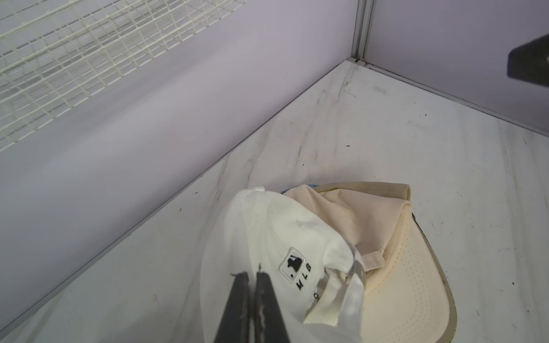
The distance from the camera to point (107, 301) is 37 centimetres.
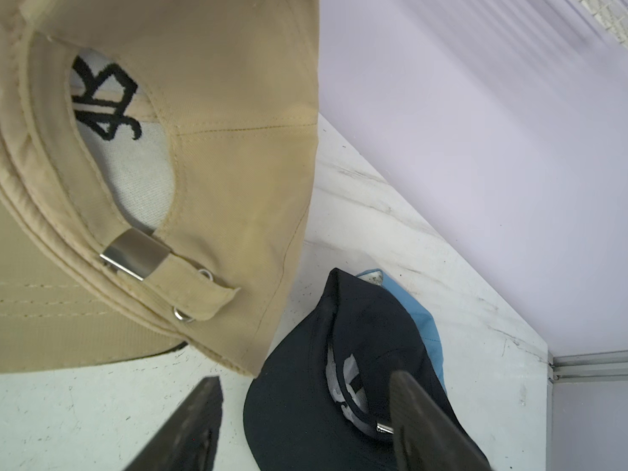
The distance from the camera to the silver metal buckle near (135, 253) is 12 centimetres.
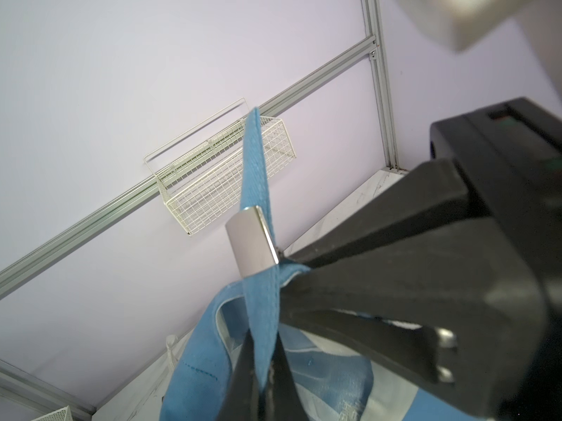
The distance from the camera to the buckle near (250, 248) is 8 centimetres.
